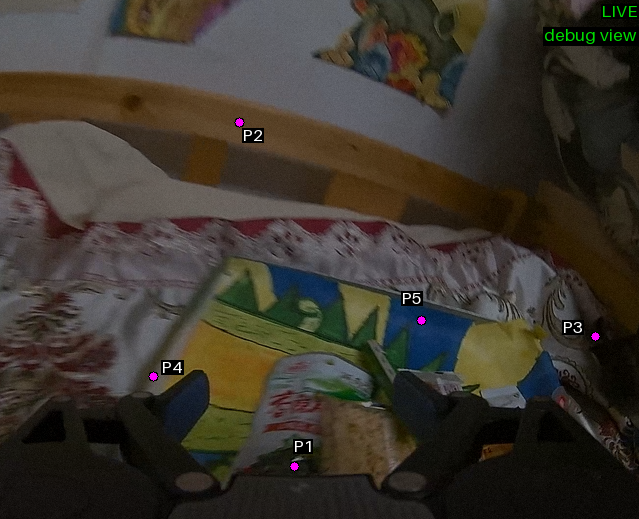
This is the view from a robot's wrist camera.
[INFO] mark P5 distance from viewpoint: 0.365 m
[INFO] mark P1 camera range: 0.197 m
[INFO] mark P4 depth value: 0.233 m
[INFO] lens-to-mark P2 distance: 0.418 m
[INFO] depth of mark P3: 0.351 m
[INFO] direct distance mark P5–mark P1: 0.217 m
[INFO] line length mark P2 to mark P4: 0.314 m
